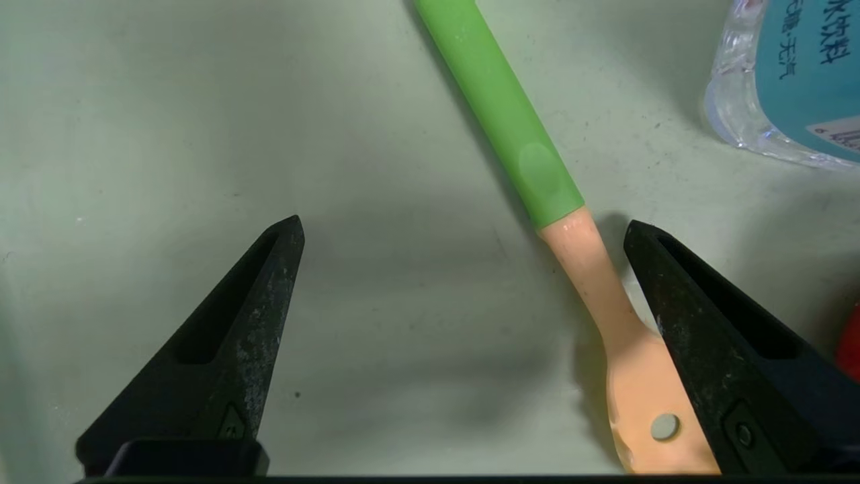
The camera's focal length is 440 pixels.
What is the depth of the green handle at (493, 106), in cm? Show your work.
Real size ≈ 1.4 cm
Edges: (476, 116), (523, 90)
Size in the image = √((523 - 476)² + (116 - 90)²) = 54 px
Distance from the camera = focal length · real size / size in the image = 440 · 1.4 / 54 = 11.4 cm
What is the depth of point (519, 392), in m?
0.136
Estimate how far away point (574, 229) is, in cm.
11.7
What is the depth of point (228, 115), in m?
0.129
